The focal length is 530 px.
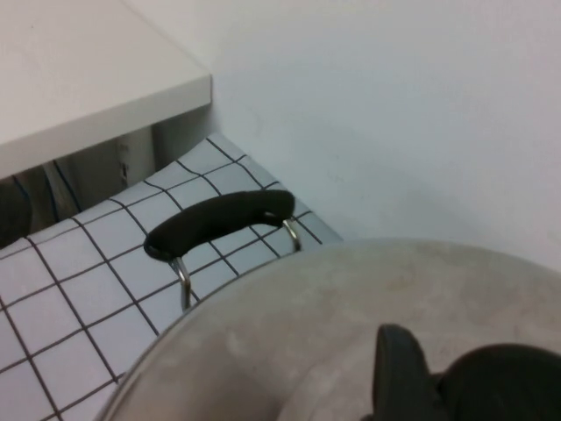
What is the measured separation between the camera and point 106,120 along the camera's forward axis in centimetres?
50.2

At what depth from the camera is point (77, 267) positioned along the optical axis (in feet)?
1.52

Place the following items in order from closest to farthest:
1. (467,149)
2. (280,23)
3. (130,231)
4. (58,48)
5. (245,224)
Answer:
(245,224), (467,149), (280,23), (130,231), (58,48)

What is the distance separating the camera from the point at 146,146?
23.24 inches

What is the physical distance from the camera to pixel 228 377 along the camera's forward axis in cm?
18.0

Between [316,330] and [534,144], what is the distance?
0.640ft

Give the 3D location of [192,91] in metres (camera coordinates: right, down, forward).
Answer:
(-0.090, -0.136, 0.555)

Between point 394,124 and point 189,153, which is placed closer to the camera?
point 394,124

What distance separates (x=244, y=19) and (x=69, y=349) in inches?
12.23

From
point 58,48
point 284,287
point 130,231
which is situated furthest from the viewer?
point 58,48

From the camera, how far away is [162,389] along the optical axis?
17.8 centimetres

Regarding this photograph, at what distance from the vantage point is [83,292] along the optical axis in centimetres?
44.8

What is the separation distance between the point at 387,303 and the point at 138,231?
0.35m

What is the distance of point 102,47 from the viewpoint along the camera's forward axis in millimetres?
566

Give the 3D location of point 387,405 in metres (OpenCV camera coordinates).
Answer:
(0.017, 0.029, 0.084)

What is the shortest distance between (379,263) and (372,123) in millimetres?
215

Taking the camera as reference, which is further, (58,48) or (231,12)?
(58,48)

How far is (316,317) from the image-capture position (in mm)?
191

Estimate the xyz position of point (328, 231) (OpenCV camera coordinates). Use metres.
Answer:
(0.048, 0.010, 0.513)

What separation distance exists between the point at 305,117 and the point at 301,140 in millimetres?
29

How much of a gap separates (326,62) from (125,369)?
0.28 meters

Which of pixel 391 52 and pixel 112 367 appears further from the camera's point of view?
pixel 112 367

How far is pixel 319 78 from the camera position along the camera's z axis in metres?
0.43
